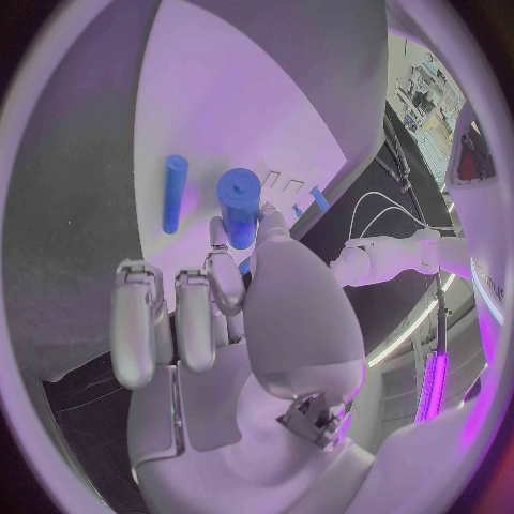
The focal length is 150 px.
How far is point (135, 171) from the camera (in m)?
0.06
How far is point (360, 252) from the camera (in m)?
0.32
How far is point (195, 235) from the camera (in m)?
0.15
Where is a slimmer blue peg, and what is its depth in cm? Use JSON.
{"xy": [175, 192], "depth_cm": 7.8}
